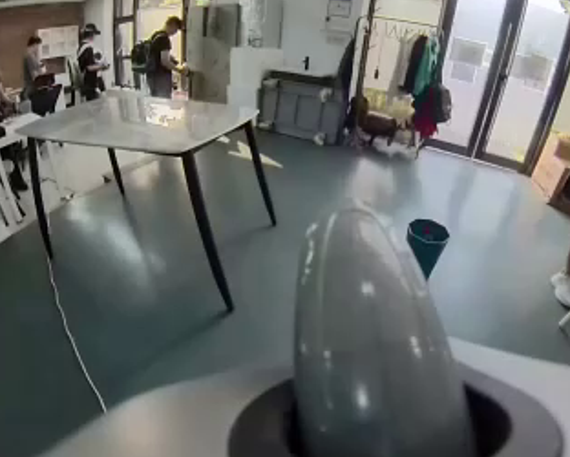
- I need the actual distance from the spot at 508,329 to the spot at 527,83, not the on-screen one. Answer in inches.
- 117.9 inches
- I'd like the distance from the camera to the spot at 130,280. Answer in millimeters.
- 1391 millimeters
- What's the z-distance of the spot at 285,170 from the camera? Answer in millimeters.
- 2431 millimeters
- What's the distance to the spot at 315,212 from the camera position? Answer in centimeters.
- 187.6 centimeters
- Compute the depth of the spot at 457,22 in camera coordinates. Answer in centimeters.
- 221.7 centimeters
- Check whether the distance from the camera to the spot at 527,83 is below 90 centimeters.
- nope
